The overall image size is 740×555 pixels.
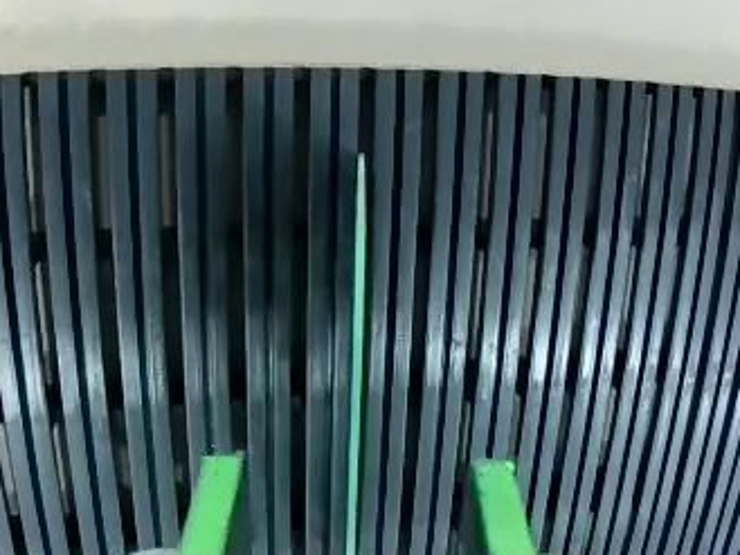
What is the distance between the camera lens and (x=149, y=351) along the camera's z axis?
0.639 ft

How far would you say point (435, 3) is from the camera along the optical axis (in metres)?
0.21

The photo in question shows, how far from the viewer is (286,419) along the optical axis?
0.686 ft

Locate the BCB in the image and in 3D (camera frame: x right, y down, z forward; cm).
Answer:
[358,374], at (-0.3, 2.5, 20.4)

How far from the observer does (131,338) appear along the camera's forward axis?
0.19m

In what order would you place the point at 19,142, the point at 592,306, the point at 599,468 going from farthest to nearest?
the point at 599,468
the point at 592,306
the point at 19,142

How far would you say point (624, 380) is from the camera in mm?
231

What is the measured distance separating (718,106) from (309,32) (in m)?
0.12

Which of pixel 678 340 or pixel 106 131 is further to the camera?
pixel 678 340

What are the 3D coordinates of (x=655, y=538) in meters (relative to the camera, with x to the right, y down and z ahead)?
(0.098, 0.089, 0.254)

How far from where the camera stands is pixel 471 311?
8.48 inches

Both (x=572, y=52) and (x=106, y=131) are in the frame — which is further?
(x=572, y=52)

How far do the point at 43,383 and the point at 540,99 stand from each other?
14.5cm

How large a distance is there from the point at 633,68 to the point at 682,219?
48mm

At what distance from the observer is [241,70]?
18.3cm

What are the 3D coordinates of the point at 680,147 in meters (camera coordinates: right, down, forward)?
(0.087, -0.036, 0.212)

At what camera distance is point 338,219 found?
0.644 ft

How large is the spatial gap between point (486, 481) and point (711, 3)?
0.570 ft
